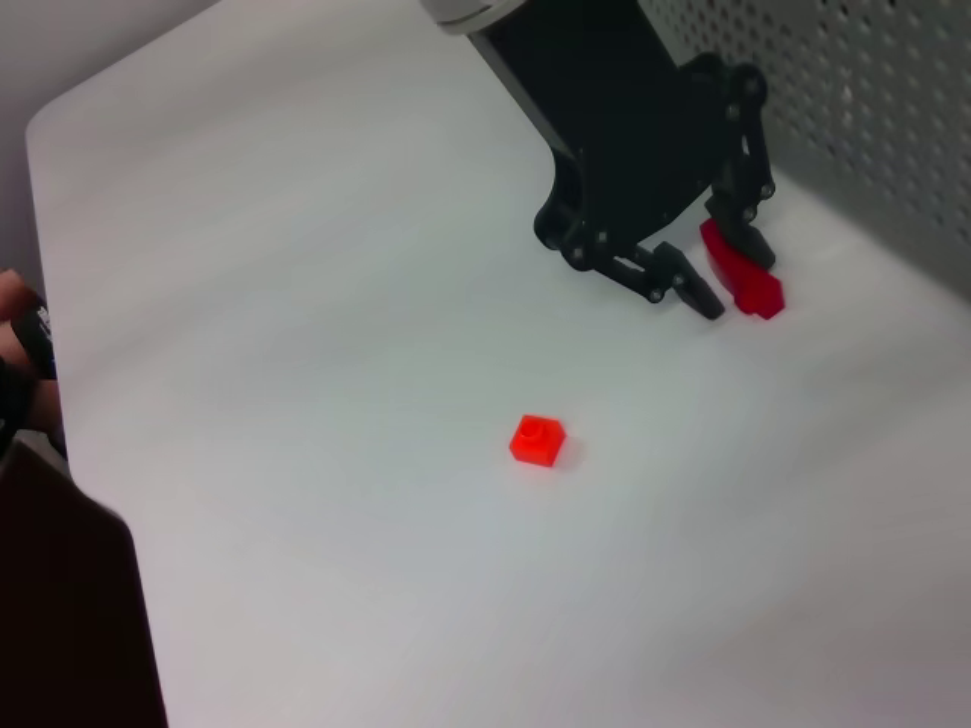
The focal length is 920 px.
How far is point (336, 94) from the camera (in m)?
0.561
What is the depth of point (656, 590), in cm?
30.2
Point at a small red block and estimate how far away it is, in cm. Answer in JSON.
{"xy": [540, 436], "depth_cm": 34.3}
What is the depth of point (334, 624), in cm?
33.9
